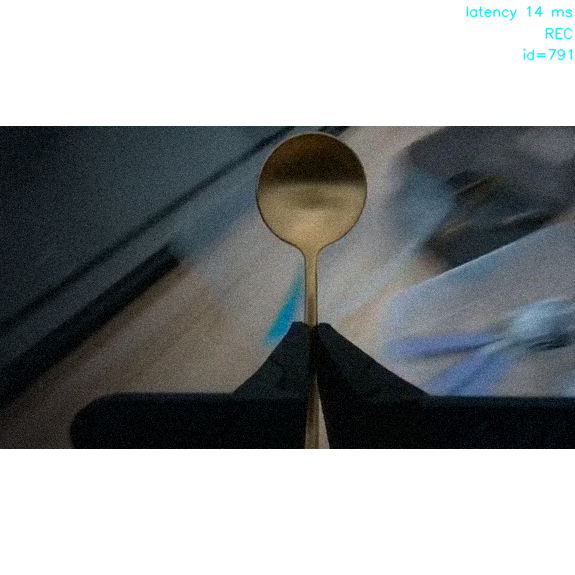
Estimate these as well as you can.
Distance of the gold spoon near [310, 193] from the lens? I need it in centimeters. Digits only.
11
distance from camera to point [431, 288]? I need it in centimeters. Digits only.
28
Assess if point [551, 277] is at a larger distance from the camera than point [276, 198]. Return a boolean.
True
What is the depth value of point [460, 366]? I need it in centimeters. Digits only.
23
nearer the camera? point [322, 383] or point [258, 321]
point [322, 383]
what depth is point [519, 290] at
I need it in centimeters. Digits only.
28
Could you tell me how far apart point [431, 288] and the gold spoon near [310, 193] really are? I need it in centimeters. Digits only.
22
